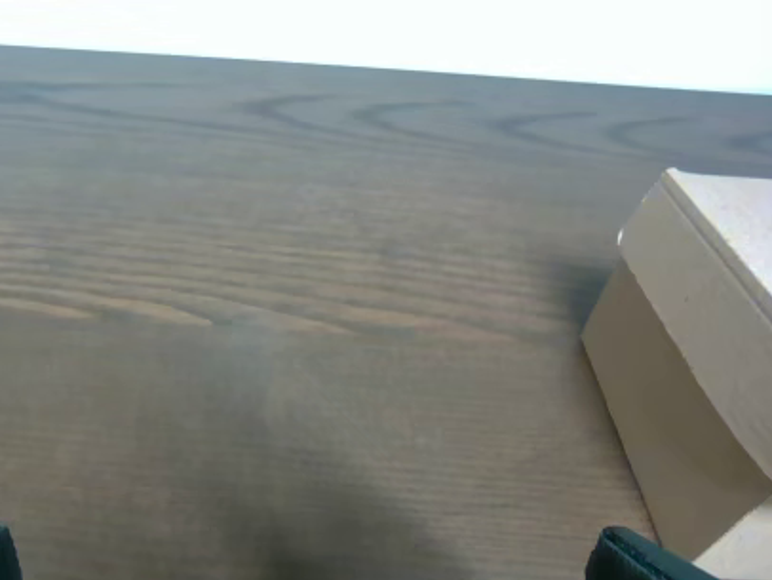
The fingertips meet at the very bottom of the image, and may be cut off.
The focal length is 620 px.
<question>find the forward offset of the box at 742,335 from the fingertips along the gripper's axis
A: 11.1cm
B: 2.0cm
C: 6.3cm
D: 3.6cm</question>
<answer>A: 11.1cm</answer>
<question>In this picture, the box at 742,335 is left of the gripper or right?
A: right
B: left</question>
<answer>A: right</answer>
